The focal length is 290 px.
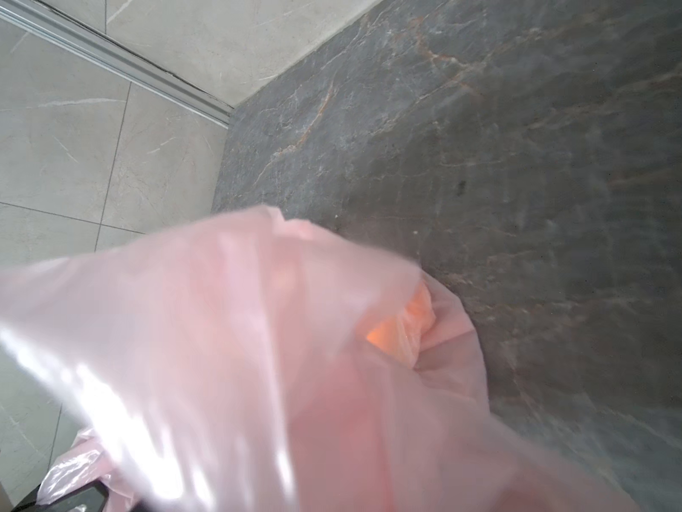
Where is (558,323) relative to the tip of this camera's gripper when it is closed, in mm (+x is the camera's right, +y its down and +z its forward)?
(112, -21, 52)

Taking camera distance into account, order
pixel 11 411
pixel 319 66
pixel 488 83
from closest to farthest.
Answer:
pixel 488 83 → pixel 319 66 → pixel 11 411

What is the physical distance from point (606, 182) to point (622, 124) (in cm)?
2.5

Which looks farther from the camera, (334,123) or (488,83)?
(334,123)

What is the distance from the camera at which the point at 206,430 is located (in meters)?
0.089

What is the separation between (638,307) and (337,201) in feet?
0.661

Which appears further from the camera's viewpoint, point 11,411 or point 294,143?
point 11,411

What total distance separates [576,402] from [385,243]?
0.131m

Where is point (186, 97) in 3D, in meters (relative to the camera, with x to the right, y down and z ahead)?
(-0.322, -0.308, 0.560)

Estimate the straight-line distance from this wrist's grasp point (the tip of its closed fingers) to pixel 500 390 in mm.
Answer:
113

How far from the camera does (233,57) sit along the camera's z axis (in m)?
0.446

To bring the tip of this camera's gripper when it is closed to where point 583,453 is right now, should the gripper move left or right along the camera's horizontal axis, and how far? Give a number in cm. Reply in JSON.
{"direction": "right", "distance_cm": 11.3}

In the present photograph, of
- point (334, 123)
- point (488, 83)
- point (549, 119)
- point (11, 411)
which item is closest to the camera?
point (549, 119)

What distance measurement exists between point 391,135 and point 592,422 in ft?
0.659

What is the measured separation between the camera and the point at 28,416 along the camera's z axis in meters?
0.463

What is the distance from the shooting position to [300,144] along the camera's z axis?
0.342 m

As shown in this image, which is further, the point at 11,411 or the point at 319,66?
the point at 11,411

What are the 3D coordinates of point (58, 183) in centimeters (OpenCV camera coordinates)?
(-50.6, -12.2, 45.6)

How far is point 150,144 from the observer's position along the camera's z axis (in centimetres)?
54.6

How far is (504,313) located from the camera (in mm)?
162

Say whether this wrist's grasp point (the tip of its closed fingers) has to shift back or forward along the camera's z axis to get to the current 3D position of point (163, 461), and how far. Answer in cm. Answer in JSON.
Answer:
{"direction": "back", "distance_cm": 2.1}

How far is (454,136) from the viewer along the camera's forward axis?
0.200 meters

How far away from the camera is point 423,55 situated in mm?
230

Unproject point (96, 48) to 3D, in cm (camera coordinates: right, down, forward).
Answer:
(-42.8, -34.1, 45.4)

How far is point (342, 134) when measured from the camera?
286 mm

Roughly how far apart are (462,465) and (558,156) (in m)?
0.143

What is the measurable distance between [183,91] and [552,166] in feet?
2.111
